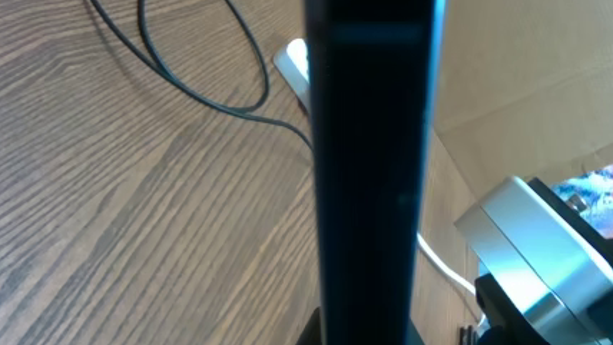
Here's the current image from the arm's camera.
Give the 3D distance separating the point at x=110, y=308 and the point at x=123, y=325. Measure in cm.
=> Roughly 1.3 cm in a straight line.
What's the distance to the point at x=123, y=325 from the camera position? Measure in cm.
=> I'd say 30.3 cm.
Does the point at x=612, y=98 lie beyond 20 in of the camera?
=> Yes
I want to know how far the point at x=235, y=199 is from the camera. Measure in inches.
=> Approximately 16.5 in.
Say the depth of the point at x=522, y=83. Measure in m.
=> Its depth is about 0.866 m.
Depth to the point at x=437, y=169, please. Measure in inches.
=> That's 34.4 in.
